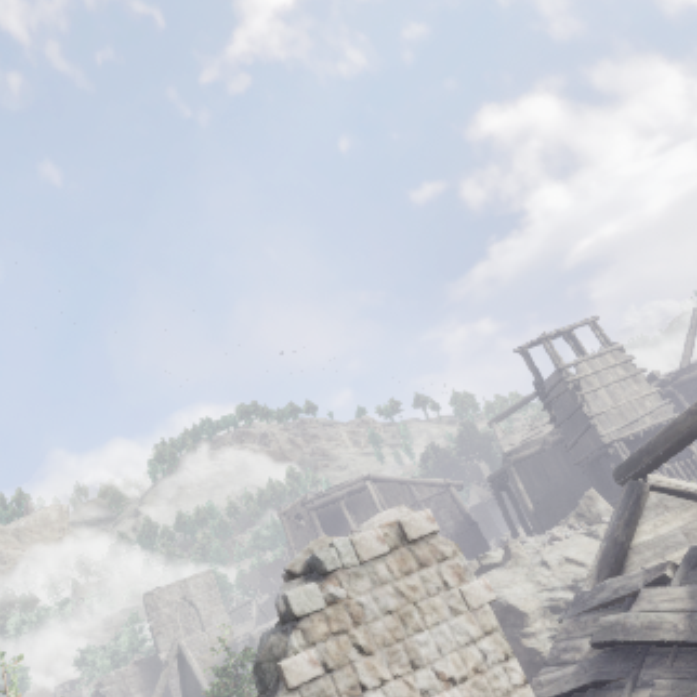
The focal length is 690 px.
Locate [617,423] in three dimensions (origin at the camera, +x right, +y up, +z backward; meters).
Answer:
(11.36, -3.15, -34.25)

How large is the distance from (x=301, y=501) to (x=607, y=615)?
4110cm

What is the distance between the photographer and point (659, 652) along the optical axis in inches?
391

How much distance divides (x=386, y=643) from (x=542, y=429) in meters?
38.7

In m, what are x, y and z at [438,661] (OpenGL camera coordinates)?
(0.86, -3.47, -8.45)

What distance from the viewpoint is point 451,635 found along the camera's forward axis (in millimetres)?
8698

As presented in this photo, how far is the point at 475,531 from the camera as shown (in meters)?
51.2

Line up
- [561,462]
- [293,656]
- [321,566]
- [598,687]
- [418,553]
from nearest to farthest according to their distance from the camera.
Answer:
[293,656]
[321,566]
[418,553]
[598,687]
[561,462]

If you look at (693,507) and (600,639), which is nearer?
(600,639)

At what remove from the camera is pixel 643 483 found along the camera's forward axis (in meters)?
14.6

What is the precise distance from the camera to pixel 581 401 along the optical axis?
113 ft

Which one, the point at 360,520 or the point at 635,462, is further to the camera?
the point at 360,520

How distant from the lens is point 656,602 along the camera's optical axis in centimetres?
1047

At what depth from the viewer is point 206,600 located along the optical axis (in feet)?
189

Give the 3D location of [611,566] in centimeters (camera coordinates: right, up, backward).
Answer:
(429, -370, -1353)

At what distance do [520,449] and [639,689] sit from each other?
35.7m

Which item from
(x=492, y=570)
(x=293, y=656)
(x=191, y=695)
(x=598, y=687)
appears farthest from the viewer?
(x=191, y=695)

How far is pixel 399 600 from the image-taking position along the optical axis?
28.1 ft

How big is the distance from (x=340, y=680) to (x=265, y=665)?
0.80m

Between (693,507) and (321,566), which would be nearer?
(321,566)

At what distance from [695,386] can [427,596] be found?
123ft

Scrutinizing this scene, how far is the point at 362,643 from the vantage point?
8081mm

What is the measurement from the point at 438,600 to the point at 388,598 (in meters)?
0.67
